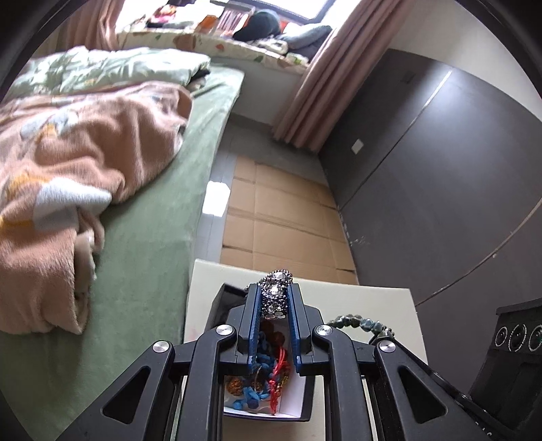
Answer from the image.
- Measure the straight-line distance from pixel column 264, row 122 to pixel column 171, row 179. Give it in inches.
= 56.1
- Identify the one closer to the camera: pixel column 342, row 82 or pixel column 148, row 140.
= pixel column 148, row 140
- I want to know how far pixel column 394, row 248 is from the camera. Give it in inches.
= 32.5
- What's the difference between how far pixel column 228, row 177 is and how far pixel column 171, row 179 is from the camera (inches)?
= 29.7
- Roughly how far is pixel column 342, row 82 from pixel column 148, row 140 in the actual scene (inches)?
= 56.2
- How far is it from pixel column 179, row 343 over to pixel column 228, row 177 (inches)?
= 38.6
